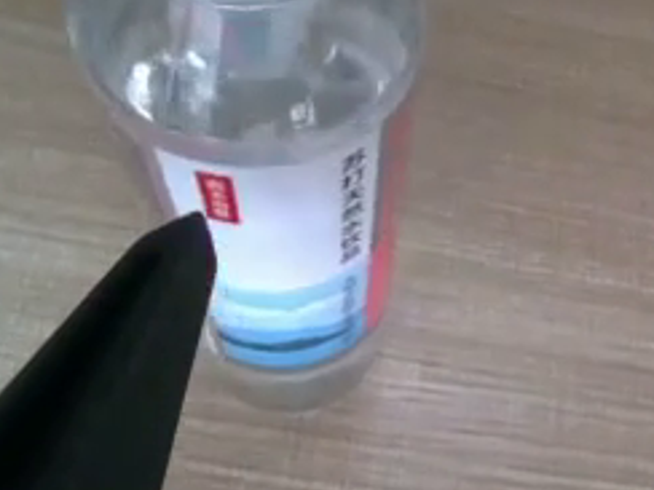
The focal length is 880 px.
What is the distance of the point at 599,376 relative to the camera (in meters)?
0.261

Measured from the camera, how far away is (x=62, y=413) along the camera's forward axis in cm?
8.9

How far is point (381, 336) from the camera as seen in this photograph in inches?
10.51

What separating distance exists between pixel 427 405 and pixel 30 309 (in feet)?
0.387

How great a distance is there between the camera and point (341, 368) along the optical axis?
240mm

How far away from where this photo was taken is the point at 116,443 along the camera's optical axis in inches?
3.53

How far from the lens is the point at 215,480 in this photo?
0.824 feet

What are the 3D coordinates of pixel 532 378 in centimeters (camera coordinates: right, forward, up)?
(6.3, 26.1, -4.1)

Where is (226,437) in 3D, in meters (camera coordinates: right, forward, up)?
(-0.028, 0.256, -0.055)

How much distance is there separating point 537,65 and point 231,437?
0.162m

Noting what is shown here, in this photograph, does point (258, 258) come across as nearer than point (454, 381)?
Yes

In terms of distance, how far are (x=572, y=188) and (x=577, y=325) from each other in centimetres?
4.7

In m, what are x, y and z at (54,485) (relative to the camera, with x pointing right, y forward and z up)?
(-0.023, 0.081, -0.021)

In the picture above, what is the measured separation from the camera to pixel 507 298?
27.0 centimetres

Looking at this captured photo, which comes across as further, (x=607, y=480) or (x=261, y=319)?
(x=607, y=480)

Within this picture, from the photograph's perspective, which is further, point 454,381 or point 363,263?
point 454,381

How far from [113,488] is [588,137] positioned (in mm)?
238

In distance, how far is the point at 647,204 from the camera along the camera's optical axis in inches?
11.10

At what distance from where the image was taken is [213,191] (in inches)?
5.50

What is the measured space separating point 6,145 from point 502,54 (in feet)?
0.534

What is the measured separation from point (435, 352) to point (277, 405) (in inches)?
1.96
